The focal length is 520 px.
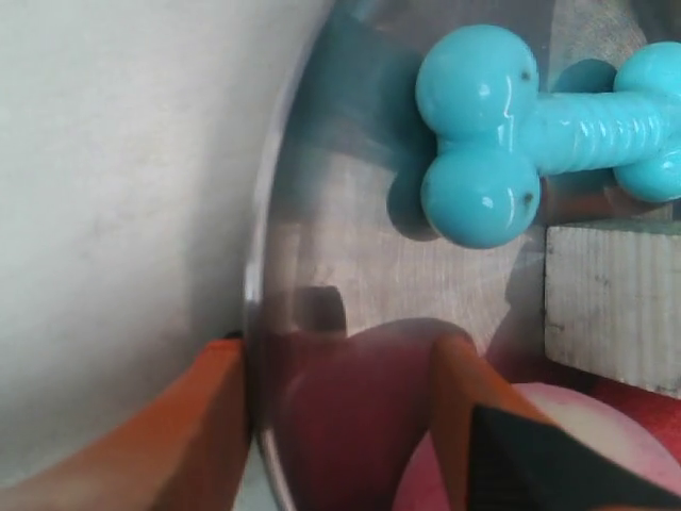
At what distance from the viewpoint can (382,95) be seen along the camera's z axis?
0.440 ft

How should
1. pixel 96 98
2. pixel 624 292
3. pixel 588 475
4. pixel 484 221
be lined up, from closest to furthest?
pixel 588 475
pixel 96 98
pixel 484 221
pixel 624 292

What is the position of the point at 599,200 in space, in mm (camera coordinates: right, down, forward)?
(98, -12, 198)

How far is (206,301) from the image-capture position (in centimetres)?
11.3

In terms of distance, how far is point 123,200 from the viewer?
0.335ft

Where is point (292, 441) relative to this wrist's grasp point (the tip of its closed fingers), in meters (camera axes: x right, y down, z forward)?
(-0.012, 0.016, 0.002)

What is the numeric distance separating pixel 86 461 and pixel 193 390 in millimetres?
22

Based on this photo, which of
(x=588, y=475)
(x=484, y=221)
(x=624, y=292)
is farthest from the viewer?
(x=624, y=292)

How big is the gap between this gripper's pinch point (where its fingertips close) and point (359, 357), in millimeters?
14

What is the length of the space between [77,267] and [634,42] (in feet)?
0.678

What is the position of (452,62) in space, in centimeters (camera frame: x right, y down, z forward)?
(2.6, -3.9, 12.2)

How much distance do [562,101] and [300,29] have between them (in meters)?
0.071

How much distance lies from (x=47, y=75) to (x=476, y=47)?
89mm

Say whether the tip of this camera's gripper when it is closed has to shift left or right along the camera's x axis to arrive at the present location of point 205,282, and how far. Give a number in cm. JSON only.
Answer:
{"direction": "left", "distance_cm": 3.0}

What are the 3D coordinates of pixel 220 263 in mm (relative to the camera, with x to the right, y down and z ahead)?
(-26, 7, 114)

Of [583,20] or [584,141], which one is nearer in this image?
[584,141]

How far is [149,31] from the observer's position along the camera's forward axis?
0.103 meters

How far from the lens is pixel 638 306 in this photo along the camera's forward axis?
155 millimetres

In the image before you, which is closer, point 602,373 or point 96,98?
point 96,98

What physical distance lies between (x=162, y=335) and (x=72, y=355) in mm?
16

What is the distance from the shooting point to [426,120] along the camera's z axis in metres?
0.132

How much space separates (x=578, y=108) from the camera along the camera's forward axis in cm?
14.1

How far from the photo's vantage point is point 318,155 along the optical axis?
12.4 cm

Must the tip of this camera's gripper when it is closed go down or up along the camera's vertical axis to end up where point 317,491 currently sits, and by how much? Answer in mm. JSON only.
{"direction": "down", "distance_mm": 30}

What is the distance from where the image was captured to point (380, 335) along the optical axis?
13.8 cm

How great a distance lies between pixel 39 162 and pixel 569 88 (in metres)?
0.162
